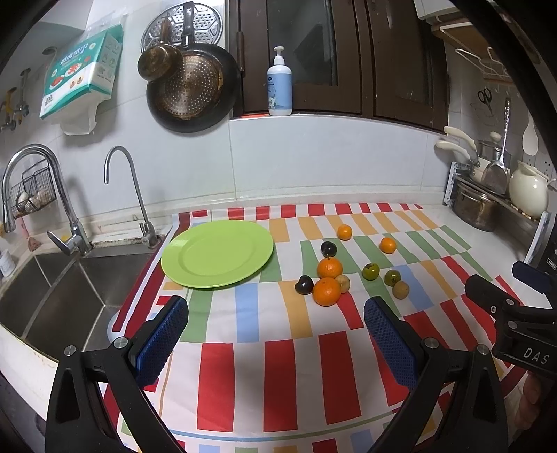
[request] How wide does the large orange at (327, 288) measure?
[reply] about 4.1cm
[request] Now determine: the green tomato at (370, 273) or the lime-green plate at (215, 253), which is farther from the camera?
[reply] the lime-green plate
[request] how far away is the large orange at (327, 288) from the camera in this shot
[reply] about 27.8cm
